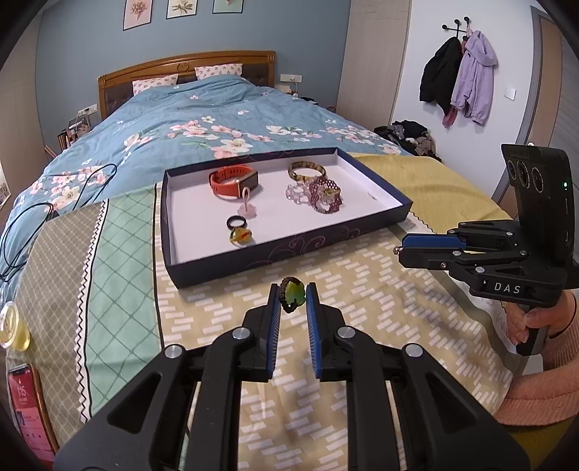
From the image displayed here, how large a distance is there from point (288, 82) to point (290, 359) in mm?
2608

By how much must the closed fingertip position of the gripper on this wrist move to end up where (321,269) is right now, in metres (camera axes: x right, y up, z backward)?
(0.029, 0.000, -0.085)

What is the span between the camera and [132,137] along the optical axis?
64.5 centimetres

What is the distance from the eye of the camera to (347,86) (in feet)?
7.121

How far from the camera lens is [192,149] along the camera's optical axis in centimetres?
51.1

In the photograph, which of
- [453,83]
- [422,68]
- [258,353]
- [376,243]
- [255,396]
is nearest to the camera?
[258,353]

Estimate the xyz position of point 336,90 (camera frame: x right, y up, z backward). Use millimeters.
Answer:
(556, 1770, -2323)

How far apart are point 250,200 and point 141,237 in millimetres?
148

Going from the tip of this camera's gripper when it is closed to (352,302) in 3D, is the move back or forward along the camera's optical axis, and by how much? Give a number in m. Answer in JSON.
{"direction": "forward", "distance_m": 0.059}

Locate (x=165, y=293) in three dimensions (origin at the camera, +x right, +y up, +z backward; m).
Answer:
(-0.114, -0.054, -0.172)

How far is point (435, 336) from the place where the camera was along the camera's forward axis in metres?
0.161

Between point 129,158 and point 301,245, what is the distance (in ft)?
1.980

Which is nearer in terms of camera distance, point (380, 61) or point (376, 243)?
point (376, 243)

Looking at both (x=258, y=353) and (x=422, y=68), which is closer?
(x=258, y=353)

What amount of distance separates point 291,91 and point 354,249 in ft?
8.183

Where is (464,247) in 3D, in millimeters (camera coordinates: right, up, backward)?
(154, -13, -155)

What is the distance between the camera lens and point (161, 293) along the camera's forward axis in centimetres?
17.1

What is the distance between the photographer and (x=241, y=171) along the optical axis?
0.324 metres

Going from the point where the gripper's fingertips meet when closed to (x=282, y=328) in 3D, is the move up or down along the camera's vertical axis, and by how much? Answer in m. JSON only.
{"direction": "down", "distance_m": 0.040}

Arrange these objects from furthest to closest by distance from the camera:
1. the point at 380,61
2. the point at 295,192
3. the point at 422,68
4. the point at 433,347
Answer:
1. the point at 380,61
2. the point at 422,68
3. the point at 295,192
4. the point at 433,347

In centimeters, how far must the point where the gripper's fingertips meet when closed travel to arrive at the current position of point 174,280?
10.7

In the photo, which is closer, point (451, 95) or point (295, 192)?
point (295, 192)

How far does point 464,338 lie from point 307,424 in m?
0.170

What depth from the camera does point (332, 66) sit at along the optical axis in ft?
6.786

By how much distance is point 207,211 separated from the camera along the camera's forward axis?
26.2 cm

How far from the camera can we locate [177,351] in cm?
6.5

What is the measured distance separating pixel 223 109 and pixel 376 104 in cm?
161.0
